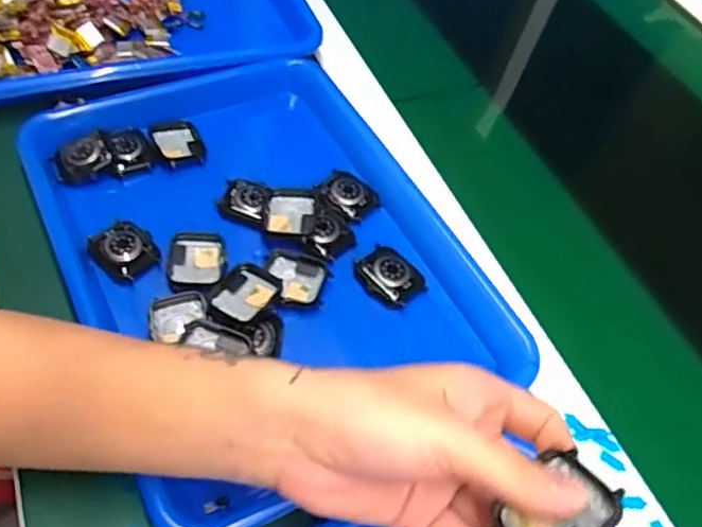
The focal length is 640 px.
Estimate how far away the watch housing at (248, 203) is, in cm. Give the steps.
Opposite edges: (217, 202), (265, 215)
Physical span ≈ 3.6 cm
Span in pixels = √((265 − 217)² + (215 − 202)²) = 50 px
Depth = focal length × physical span ÷ span in pixels = 640 × 3.6 ÷ 50 = 46.1 cm
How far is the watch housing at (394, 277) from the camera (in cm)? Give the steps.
Opposite edges: (369, 253), (408, 302)
Physical span ≈ 4.3 cm
Span in pixels = √((408 − 369)² + (302 − 253)²) = 63 px
Depth = focal length × physical span ÷ span in pixels = 640 × 4.3 ÷ 63 = 43.7 cm
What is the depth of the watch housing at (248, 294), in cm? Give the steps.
Opposite edges: (266, 271), (223, 318)
Physical span ≈ 4.1 cm
Span in pixels = √((266 − 223)² + (318 − 271)²) = 64 px
Depth = focal length × physical span ÷ span in pixels = 640 × 4.1 ÷ 64 = 41.0 cm
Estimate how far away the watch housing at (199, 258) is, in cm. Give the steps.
Opposite edges: (166, 262), (226, 262)
Physical span ≈ 4.1 cm
Span in pixels = 226 − 166 = 60 px
Depth = focal length × physical span ÷ span in pixels = 640 × 4.1 ÷ 60 = 43.7 cm
